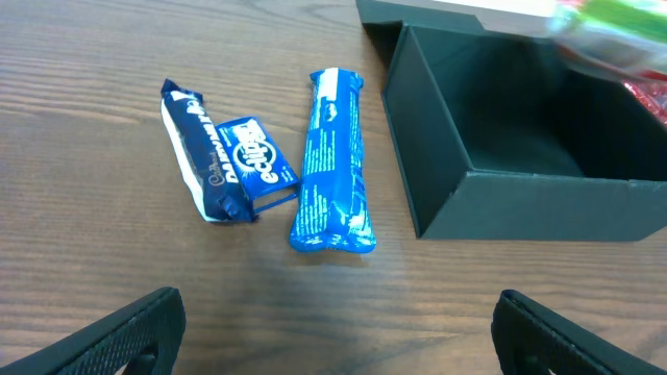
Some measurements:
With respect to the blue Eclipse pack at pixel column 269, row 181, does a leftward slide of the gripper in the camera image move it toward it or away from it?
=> toward it
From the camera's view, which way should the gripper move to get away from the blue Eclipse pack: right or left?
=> right
